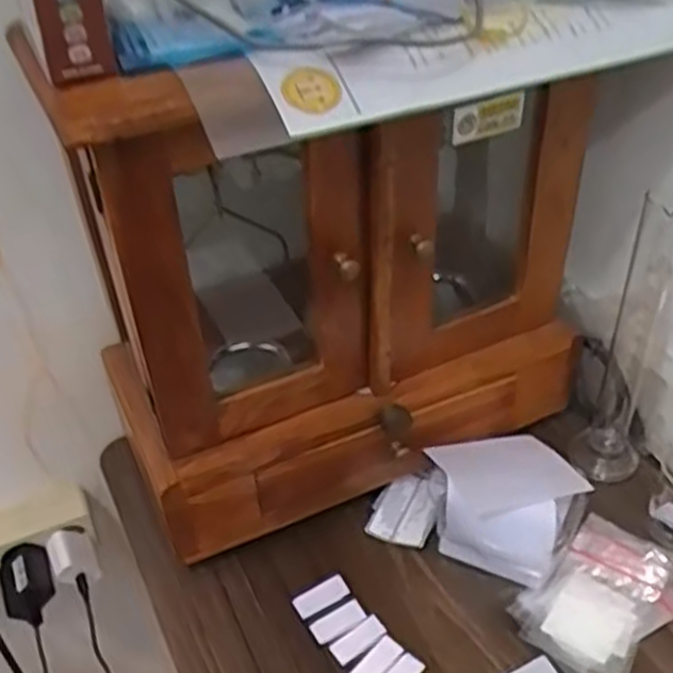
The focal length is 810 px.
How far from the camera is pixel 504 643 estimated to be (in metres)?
0.602

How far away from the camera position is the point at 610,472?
737 millimetres

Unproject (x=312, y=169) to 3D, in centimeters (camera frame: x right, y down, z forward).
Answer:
(-1.5, -10.1, 49.3)

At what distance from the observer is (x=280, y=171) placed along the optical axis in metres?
0.601

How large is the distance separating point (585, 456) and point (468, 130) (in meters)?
0.356

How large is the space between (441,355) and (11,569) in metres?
0.446

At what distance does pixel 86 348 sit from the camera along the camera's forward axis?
2.392 ft

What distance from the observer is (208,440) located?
0.610 m

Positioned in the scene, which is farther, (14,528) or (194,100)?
(14,528)

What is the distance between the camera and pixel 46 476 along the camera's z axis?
82.7cm

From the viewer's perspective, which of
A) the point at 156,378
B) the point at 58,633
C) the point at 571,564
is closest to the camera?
the point at 156,378

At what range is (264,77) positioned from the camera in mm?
420

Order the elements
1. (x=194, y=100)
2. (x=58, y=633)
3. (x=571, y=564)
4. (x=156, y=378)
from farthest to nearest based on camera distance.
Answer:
(x=58, y=633), (x=571, y=564), (x=156, y=378), (x=194, y=100)

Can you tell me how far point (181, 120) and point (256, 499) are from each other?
319 mm

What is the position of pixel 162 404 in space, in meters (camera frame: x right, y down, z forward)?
(-0.125, 0.048, 0.578)

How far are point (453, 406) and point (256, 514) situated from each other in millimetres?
182

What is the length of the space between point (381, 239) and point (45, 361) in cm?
38.1

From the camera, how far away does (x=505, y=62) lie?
0.464 m

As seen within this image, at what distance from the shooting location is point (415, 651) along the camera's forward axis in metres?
0.599

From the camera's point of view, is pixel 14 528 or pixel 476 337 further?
pixel 14 528

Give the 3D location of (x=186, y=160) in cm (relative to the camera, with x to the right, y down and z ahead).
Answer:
(-8.1, -9.5, 43.6)

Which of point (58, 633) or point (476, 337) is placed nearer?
point (476, 337)

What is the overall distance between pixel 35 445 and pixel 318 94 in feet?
1.762
